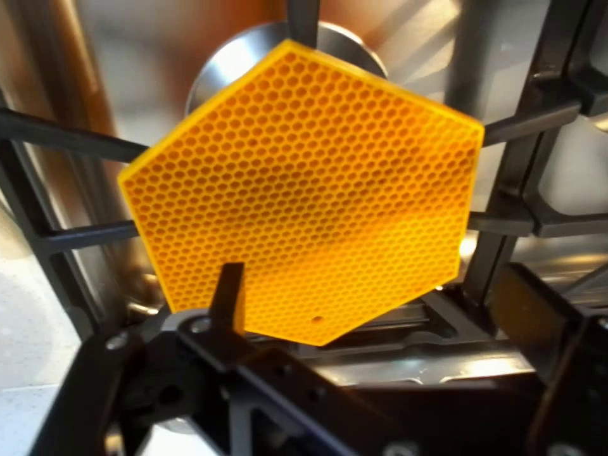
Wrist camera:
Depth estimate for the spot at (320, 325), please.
About 28.2 centimetres.
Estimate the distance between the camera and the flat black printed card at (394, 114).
No flat black printed card in this image.
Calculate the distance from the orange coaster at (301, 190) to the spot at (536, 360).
About 11.9 centimetres.
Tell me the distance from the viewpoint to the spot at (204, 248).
About 22.7 centimetres.
